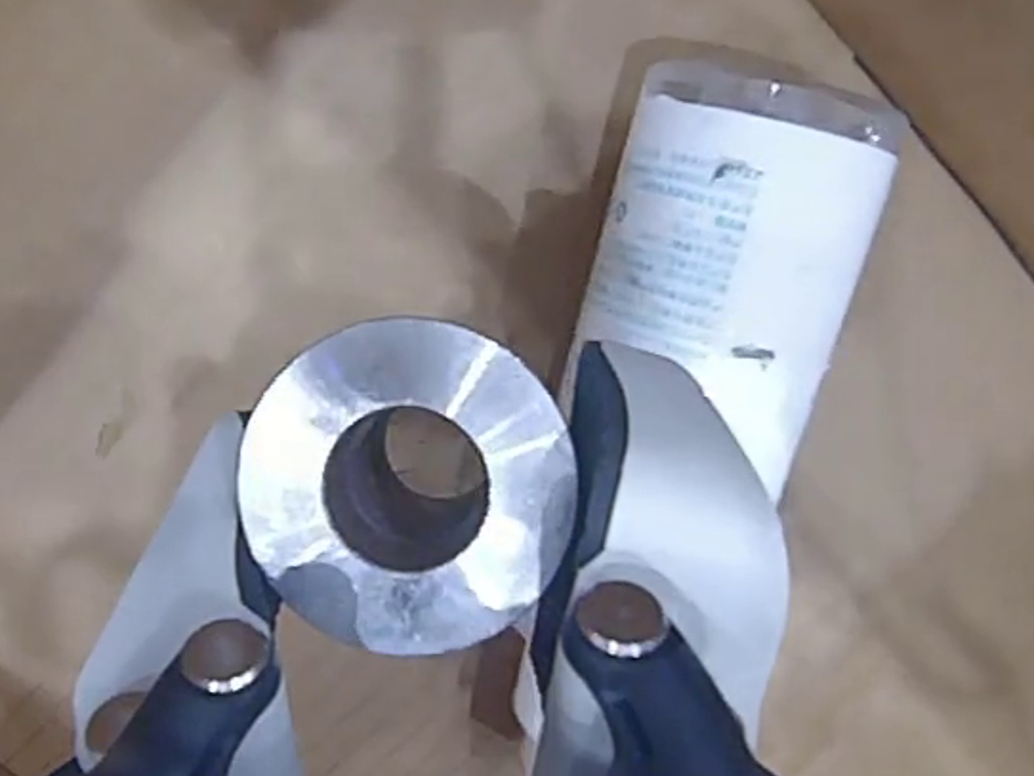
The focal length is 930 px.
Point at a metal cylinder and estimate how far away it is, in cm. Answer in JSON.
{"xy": [405, 550], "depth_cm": 10.2}
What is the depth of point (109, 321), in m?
0.173
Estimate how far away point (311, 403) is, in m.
0.101
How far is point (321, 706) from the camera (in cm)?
19.7
